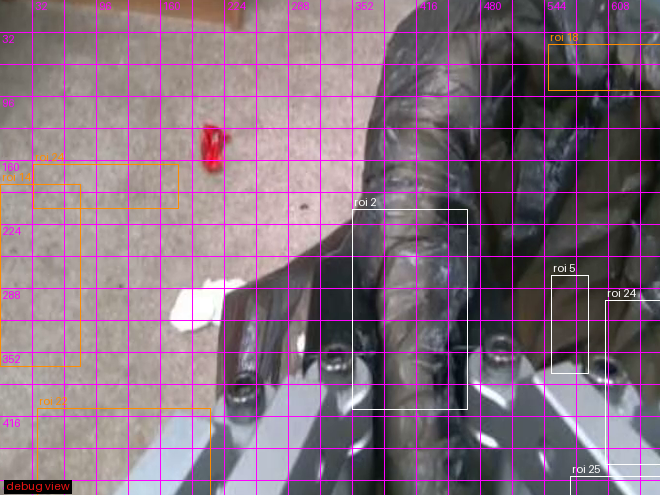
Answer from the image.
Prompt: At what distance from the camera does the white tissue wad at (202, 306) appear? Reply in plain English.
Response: From where the picture was taken, the white tissue wad at (202, 306) is about 24.0 inches away.

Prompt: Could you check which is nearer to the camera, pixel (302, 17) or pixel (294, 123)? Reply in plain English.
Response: Pixel (302, 17) and pixel (294, 123) differ in depth, and the closer of them is pixel (294, 123).

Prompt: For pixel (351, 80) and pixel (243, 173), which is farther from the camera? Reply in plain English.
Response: Seen from the camera, of pixel (351, 80) and pixel (243, 173) the further one is pixel (351, 80).

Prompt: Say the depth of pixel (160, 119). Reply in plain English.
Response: Pixel (160, 119) sits 30.5 inches from the camera.

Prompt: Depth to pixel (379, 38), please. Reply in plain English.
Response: From the lens, pixel (379, 38) is about 38.2 inches away.

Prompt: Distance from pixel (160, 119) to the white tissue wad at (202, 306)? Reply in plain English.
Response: A straight line from the white tissue wad at (202, 306) to pixel (160, 119) would be 11.4 inches long.

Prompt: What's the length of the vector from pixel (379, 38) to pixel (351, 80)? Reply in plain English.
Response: Going straight from pixel (379, 38) to pixel (351, 80) covers 5.3 inches.

